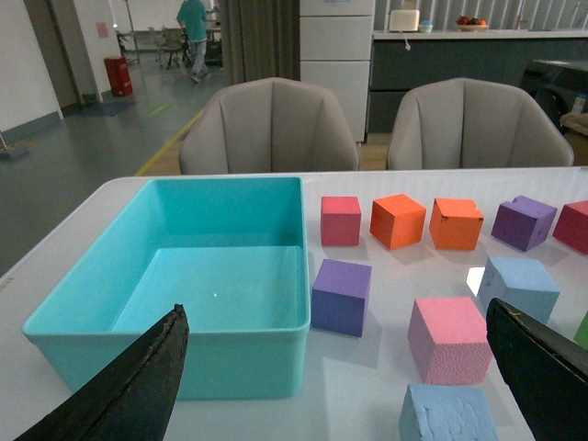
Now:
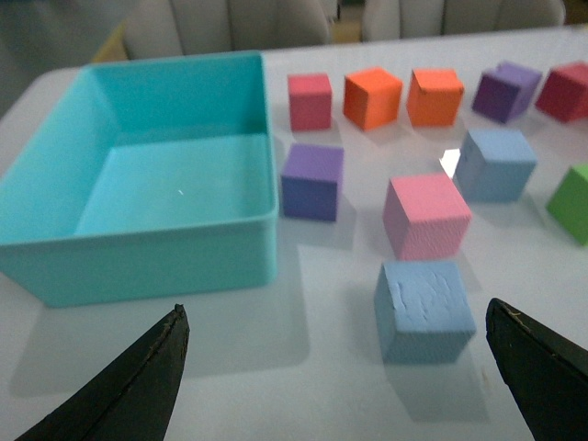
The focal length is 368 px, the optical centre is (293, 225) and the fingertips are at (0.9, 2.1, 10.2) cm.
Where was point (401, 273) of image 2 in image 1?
[428, 397]
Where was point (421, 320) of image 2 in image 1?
out of view
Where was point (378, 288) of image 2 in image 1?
[404, 411]
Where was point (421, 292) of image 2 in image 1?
[449, 420]
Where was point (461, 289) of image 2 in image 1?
[490, 421]
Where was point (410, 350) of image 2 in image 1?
out of view
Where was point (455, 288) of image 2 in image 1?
[483, 418]
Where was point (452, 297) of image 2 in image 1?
[481, 428]
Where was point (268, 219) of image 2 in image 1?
[299, 331]
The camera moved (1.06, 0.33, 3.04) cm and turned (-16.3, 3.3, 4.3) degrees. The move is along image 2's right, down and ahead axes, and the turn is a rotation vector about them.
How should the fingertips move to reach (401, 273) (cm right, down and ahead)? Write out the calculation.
In image 1: (428, 397)
Lens distortion: small
Corrected for the turn = (428, 397) rotated by (16.3, -3.3, -4.3) degrees = (402, 271)
Parallax in y = 271 − 273 = -2 px, too small to triangulate
Depth by eye ≈ 28.4 cm
Right of the camera = (x − centre x) × depth / focal length = (401 − 293) × 28.4 / 368 = 8.3 cm
Down from the camera = (y − centre y) × depth / focal length = (273 − 225) × 28.4 / 368 = 3.7 cm
Offset = (right, down, depth) − fingertips = (8.3, 3.7, 28.4) − (0.9, 2.1, 10.2) = (7.4, 1.6, 18.2) cm
Is that point where the fingertips would close? no
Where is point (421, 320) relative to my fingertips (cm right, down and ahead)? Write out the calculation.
In image 1: out of view, so can't triangulate
Depth by eye ≈ 25.7 cm
Right of the camera = (x − centre x) × depth / focal length = (421 − 293) × 25.7 / 368 = 8.9 cm
Down from the camera = (y − centre y) × depth / focal length = (320 − 225) × 25.7 / 368 = 6.6 cm
Offset = (right, down, depth) − fingertips = (8.9, 6.6, 25.7) − (0.9, 2.1, 10.2) = (8.0, 4.5, 15.5) cm
Is that point where the fingertips would close? no
